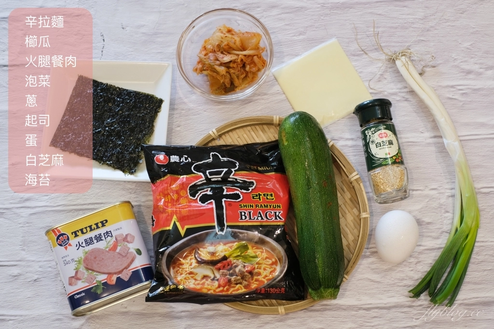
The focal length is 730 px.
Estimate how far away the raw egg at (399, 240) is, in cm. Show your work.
Endpoints: (396, 209), (396, 264)
True size ≈ 5.7 cm
Size in pixels = 264 − 209 = 55 px
Distance = focal length × true size ÷ size in pixels = 730 × 5.7 ÷ 55 = 75.7 cm
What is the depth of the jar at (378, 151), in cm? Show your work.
Endpoints: (370, 99), (393, 202)
True size ≈ 11.3 cm
Size in pixels = √((393 − 370)² + (202 − 99)²) = 106 px
Distance = focal length × true size ÷ size in pixels = 730 × 11.3 ÷ 106 = 77.8 cm
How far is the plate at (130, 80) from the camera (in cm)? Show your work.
Endpoints: (132, 61), (132, 181)
True size ≈ 13.8 cm
Size in pixels = 181 − 61 = 120 px
Distance = focal length × true size ÷ size in pixels = 730 × 13.8 ÷ 120 = 84.0 cm
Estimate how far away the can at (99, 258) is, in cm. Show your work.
Endpoints: (83, 215), (114, 304)
True size ≈ 9.7 cm
Size in pixels = √((114 − 83)² + (304 − 215)²) = 94 px
Distance = focal length × true size ÷ size in pixels = 730 × 9.7 ÷ 94 = 75.3 cm
